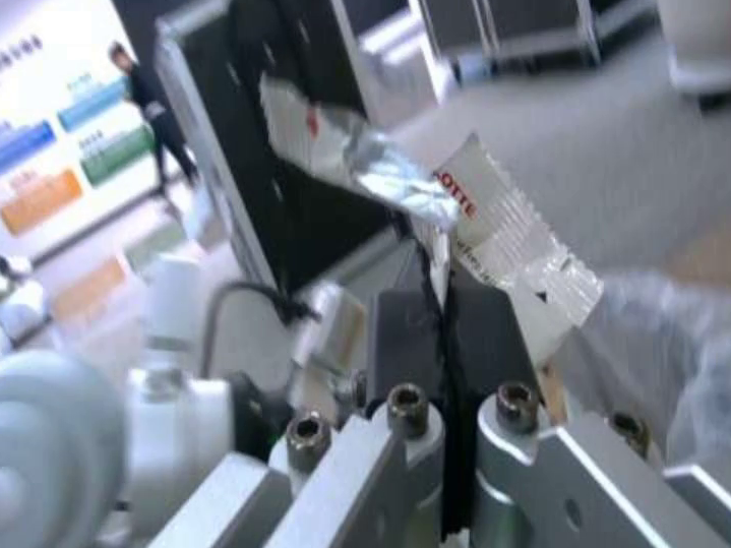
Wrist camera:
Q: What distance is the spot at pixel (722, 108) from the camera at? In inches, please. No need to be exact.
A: Somewhere near 47 inches.
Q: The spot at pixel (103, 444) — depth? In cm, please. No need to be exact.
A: The spot at pixel (103, 444) sits about 23 centimeters away.
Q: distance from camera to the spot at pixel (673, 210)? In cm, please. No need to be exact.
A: About 98 centimeters.
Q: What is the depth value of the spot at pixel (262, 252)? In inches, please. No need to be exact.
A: The depth is 56 inches.
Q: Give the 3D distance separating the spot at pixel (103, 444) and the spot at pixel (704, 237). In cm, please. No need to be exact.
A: 99 centimeters or so.
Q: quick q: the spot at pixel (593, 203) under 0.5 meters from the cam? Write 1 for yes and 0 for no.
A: 0
